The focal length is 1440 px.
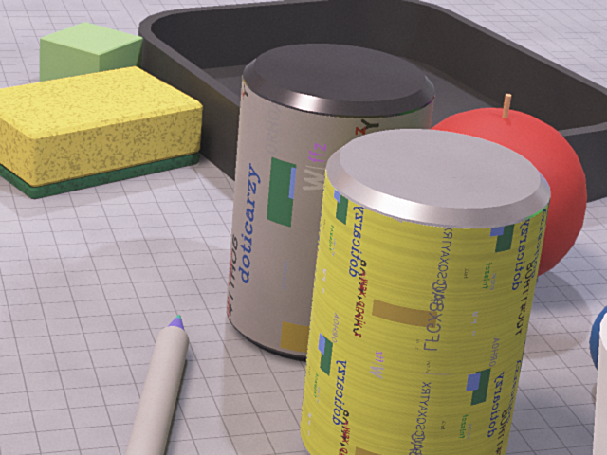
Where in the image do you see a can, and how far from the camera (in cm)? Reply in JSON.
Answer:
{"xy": [421, 295], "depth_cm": 45.0}

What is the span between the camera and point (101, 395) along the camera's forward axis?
532 millimetres

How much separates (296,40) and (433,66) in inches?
3.50

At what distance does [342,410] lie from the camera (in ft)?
1.57

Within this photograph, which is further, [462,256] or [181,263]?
[181,263]

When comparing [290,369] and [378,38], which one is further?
[378,38]

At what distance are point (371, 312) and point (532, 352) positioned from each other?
151mm

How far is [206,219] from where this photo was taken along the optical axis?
26.71 inches

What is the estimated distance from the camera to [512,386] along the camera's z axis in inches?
19.10

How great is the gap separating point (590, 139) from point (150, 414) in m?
0.31

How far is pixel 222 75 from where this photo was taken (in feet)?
2.81

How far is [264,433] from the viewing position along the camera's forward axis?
51.8 cm

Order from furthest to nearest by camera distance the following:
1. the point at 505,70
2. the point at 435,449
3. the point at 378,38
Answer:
the point at 378,38, the point at 505,70, the point at 435,449

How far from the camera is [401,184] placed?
17.90 inches

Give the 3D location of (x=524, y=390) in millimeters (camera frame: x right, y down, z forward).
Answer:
(86, 64, 561)

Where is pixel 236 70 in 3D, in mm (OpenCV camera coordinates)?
(-40, -94, 866)

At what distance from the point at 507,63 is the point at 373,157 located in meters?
0.39

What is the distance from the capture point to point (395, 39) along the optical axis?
2.998 feet
